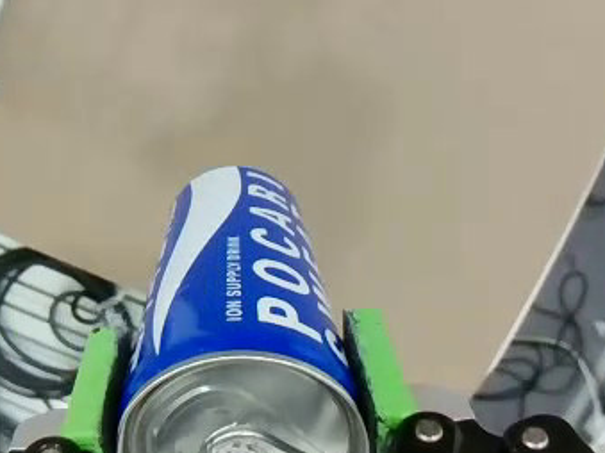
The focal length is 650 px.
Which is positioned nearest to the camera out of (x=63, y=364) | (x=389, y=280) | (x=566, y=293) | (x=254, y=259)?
(x=254, y=259)

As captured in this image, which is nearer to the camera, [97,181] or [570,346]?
[97,181]

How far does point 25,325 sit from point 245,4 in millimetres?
417

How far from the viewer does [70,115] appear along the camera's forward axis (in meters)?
0.456

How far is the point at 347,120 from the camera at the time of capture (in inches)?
18.94

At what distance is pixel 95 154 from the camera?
46.7 cm

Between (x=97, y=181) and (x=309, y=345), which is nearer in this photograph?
(x=309, y=345)

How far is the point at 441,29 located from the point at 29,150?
32.7 centimetres

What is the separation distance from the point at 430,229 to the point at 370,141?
3.47 inches

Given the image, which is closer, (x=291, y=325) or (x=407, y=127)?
(x=291, y=325)

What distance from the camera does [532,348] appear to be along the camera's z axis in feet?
5.312

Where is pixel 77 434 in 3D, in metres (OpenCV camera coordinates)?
(-0.040, 0.037, 0.107)

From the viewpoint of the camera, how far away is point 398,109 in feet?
1.585

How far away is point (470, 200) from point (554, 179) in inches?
3.05

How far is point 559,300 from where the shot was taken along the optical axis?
1.598 meters

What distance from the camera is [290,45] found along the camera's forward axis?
0.460 meters

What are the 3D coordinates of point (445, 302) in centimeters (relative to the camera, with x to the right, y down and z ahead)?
(11.9, 6.4, 53.4)

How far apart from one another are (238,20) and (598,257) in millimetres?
1414

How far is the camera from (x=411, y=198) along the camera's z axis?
505 mm

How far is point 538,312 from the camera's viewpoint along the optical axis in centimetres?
159.8

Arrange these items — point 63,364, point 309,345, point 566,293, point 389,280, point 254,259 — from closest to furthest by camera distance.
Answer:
point 309,345, point 254,259, point 389,280, point 63,364, point 566,293

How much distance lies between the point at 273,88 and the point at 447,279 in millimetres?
211

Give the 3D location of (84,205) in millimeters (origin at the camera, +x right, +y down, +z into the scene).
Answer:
(-166, -14, 478)
